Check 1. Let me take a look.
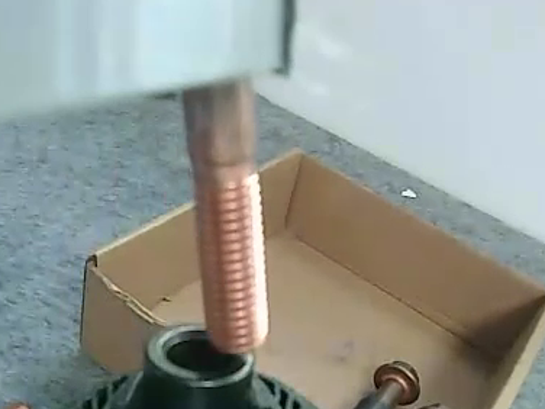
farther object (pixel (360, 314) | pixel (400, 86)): Pixel (400, 86).
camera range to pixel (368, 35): 48.9 centimeters.
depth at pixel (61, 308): 29.0 centimeters.
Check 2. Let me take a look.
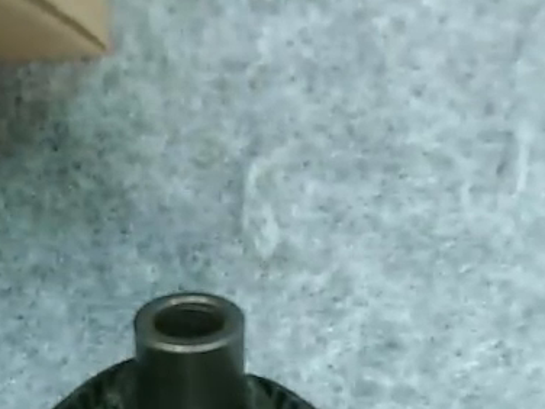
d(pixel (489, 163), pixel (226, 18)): 6.2 centimeters.
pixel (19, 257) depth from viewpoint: 14.4 centimeters.
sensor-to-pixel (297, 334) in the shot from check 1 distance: 31.4 centimeters.
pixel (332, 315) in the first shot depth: 33.3 centimeters.
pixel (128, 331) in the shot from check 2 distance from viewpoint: 14.4 centimeters.
